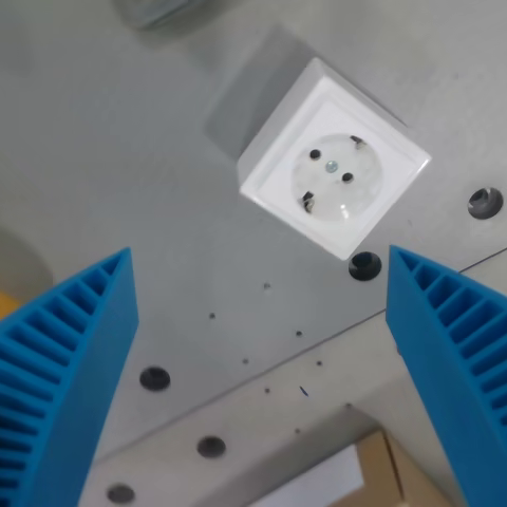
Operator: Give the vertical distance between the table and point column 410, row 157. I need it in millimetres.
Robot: 49
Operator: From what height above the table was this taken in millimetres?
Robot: 315
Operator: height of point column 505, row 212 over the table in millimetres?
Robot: 0
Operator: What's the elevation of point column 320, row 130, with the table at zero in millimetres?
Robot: 49
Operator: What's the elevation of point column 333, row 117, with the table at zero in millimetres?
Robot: 49
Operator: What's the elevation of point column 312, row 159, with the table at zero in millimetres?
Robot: 32
